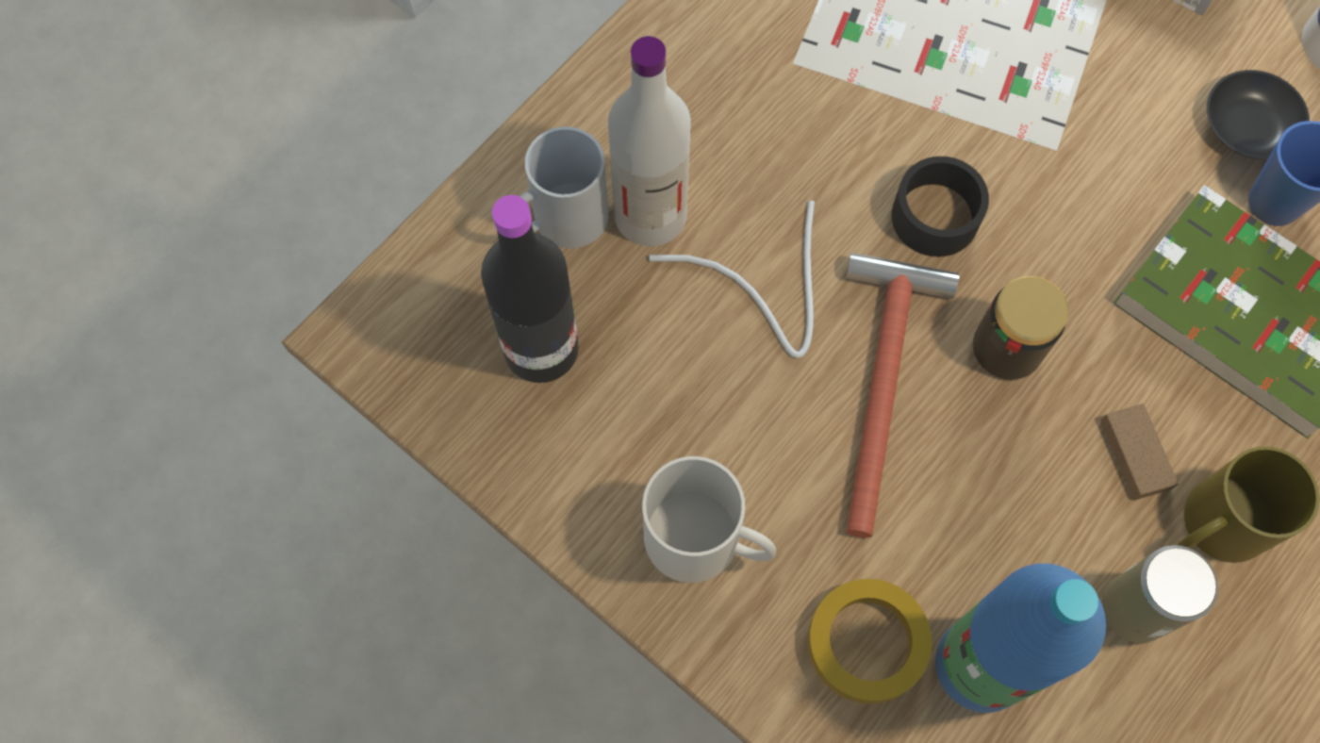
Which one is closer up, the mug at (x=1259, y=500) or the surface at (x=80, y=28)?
The mug at (x=1259, y=500).

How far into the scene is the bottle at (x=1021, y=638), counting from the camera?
Approximately 1.05 m.

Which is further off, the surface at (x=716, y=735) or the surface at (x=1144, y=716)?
The surface at (x=716, y=735).

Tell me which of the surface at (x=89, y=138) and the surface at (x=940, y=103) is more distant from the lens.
The surface at (x=89, y=138).

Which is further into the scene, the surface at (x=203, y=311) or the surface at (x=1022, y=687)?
The surface at (x=203, y=311).

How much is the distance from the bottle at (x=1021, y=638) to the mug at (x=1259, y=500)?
Approximately 0.43 m.

